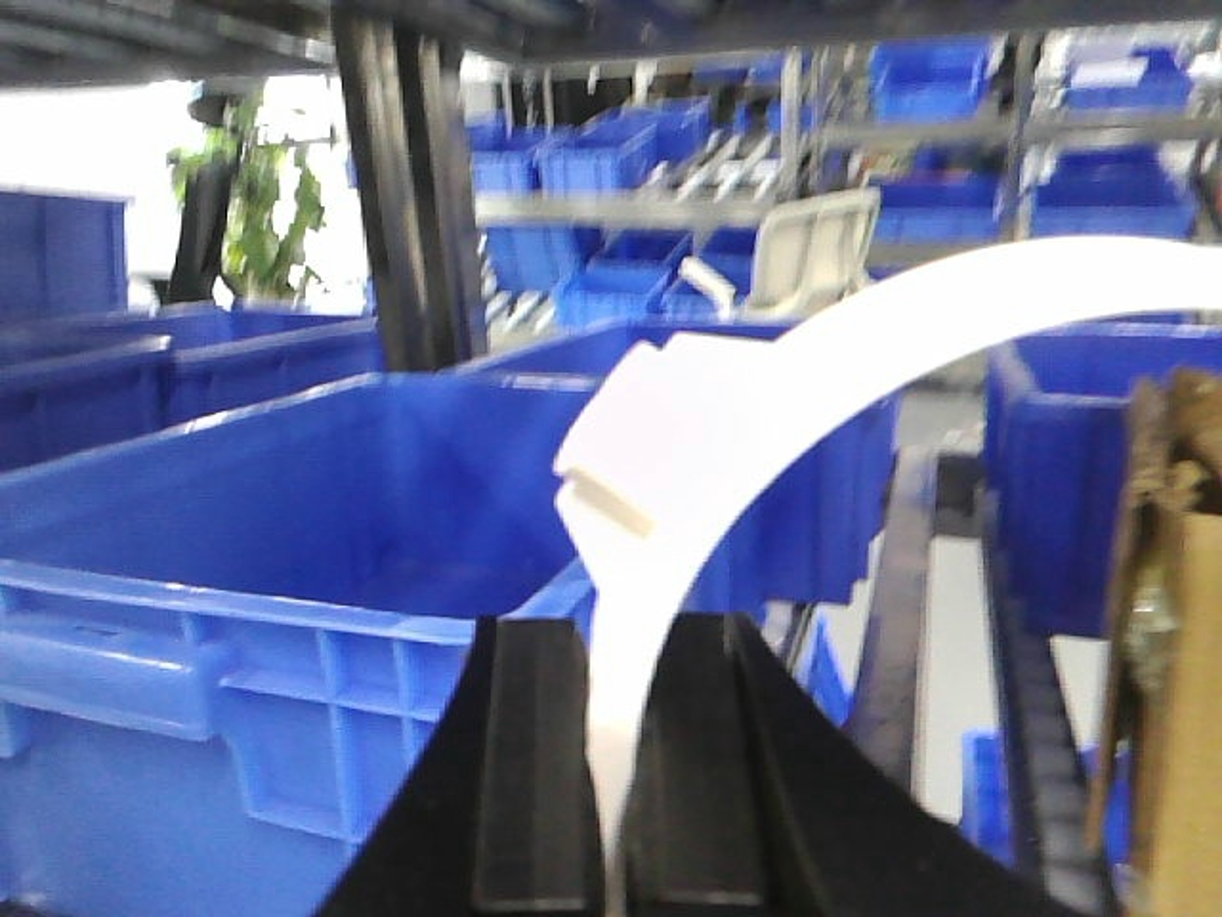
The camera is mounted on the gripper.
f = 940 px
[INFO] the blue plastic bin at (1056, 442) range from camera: 62.2 cm.
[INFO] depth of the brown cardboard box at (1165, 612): 32.5 cm.
